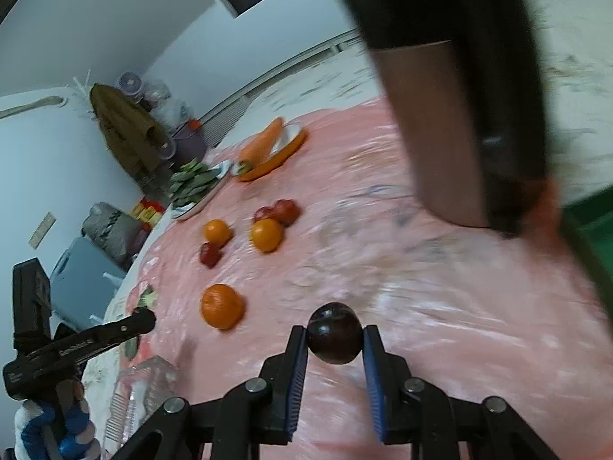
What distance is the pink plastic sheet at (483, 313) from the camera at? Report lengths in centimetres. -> 15.2
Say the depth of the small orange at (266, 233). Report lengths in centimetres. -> 29.9
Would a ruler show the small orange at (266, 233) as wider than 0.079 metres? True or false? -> False.
